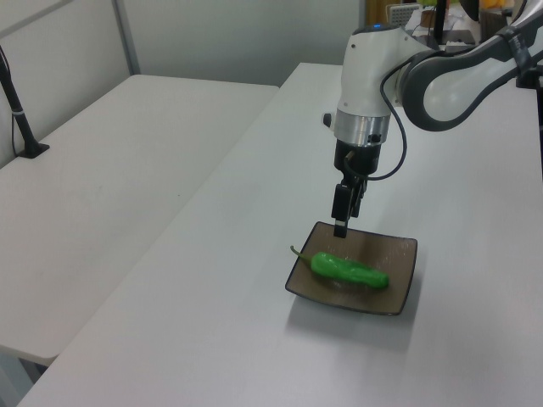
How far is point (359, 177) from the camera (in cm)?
88.6
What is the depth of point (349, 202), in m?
0.843
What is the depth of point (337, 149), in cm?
86.8
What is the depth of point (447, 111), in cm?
71.2
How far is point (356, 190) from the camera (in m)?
0.879
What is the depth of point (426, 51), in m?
0.790
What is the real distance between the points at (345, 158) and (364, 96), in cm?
10.8
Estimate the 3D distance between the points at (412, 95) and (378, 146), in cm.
15.4
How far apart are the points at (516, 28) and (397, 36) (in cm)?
16.0
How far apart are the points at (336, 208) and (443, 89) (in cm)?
25.7
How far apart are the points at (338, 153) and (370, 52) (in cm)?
17.4
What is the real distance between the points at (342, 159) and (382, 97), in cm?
12.2
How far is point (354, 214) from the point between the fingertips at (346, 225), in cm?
4.4
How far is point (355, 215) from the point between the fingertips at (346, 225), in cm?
4.4
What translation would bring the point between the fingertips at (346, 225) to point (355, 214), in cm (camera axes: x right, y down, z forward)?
2.1, -2.1, 3.3
